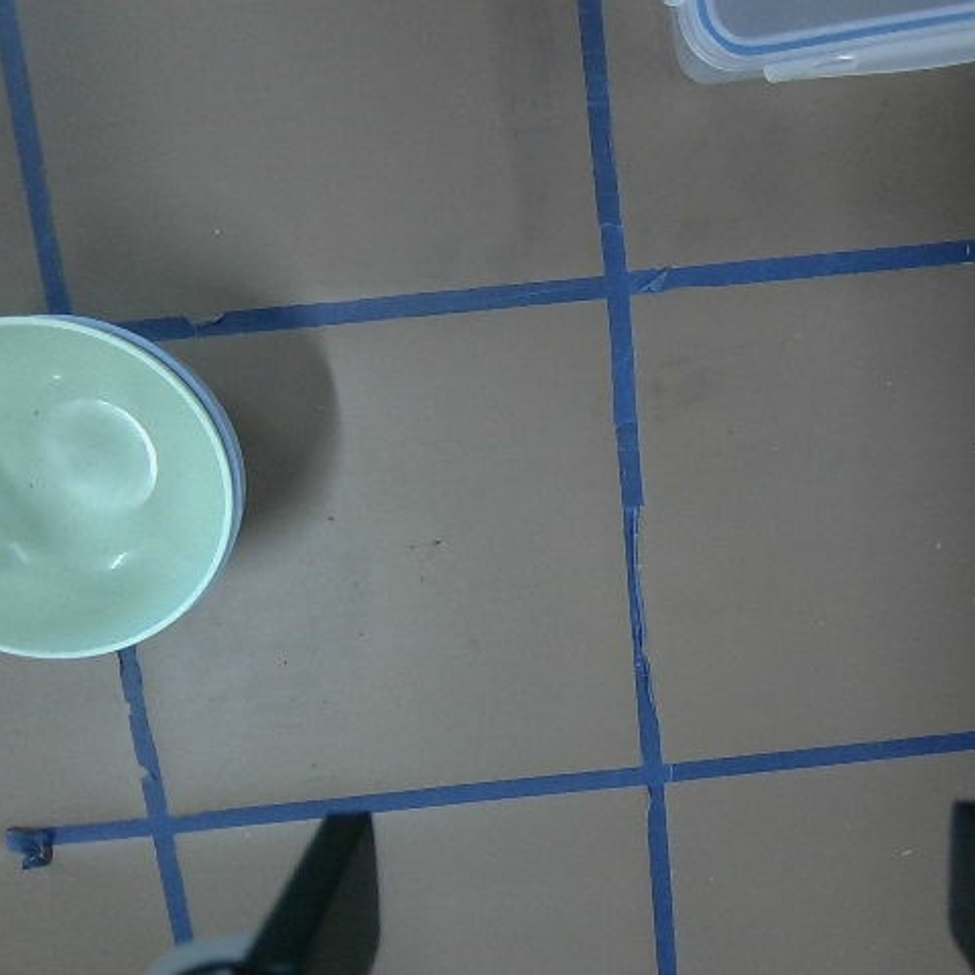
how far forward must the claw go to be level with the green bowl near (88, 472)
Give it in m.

Approximately 0.264 metres

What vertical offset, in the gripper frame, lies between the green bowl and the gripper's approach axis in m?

Up 0.036 metres

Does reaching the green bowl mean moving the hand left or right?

Left

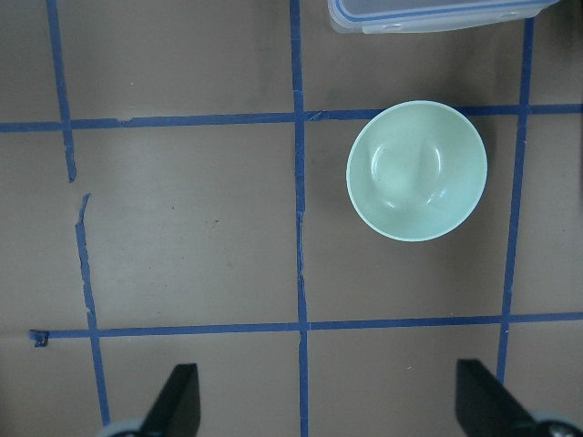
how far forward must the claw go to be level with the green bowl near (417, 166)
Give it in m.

Approximately 0.303 metres

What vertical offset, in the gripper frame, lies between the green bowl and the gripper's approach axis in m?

Up 0.081 metres

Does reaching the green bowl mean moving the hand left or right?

Right

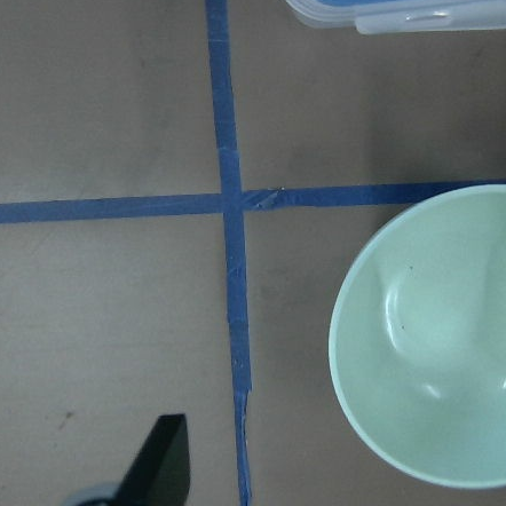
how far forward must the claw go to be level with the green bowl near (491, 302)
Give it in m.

Approximately 0.116 metres

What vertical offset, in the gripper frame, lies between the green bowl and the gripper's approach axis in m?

Up 0.008 metres

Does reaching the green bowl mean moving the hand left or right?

Right

